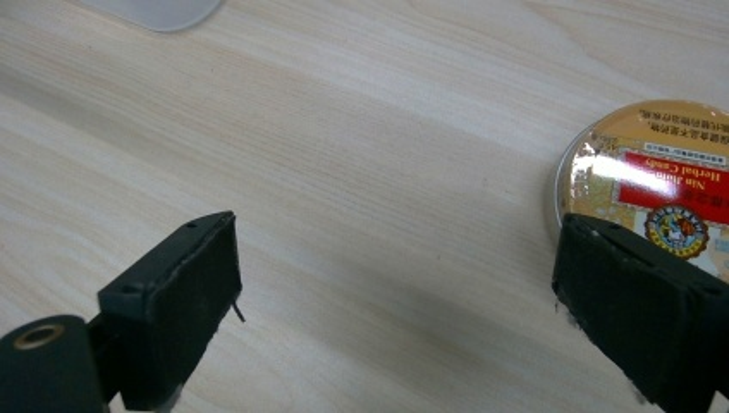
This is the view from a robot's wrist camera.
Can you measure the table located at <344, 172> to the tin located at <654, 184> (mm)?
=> 111 millimetres
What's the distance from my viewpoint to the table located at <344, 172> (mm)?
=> 161 millimetres
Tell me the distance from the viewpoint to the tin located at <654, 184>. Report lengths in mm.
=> 122 millimetres
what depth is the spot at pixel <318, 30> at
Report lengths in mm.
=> 180 millimetres
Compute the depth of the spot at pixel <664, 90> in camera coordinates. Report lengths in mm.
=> 154 millimetres
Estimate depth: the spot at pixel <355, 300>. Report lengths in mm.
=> 148 millimetres
